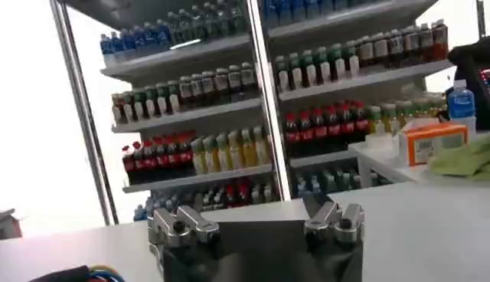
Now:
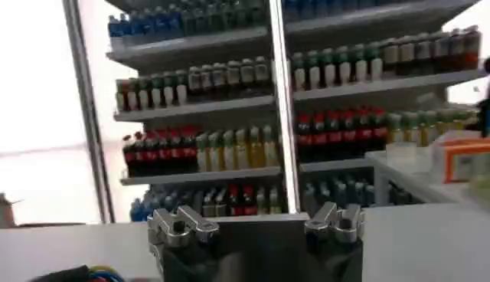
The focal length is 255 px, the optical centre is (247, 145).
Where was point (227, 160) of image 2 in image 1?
[222, 162]
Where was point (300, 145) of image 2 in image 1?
[289, 143]
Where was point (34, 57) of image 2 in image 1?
[31, 78]
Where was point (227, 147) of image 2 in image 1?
[221, 149]
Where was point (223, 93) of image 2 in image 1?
[213, 99]
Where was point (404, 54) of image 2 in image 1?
[379, 49]
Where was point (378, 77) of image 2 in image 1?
[356, 73]
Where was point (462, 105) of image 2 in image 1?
[437, 93]
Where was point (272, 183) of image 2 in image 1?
[265, 180]
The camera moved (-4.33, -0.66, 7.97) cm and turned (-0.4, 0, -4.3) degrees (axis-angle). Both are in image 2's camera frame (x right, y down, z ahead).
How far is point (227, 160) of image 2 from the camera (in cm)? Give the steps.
Match in image 1: (222, 162)
Lens distortion: small
Corrected for the turn = (222, 162) rotated by (0.4, 0, 4.3) degrees = (221, 158)
Disparity in x = 221 - 227 = -6 px, too small to triangulate
Depth by eye: about 132.2 cm
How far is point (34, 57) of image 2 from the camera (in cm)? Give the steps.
Match in image 1: (31, 78)
Lens distortion: small
Corrected for the turn = (31, 78) rotated by (0.4, 0, 4.3) degrees = (36, 60)
Disparity in y = 60 - 57 = 3 px, too small to triangulate
Depth by eye: about 215.8 cm
